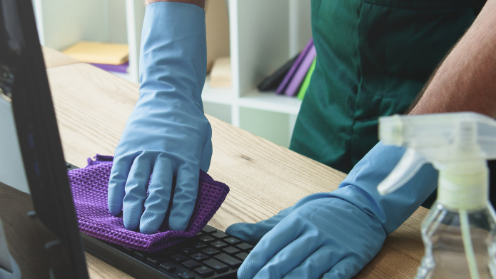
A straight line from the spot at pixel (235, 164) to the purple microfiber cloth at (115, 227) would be 0.29 m long.
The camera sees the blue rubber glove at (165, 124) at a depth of 1.38 m.
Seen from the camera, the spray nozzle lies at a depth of 0.80 m.
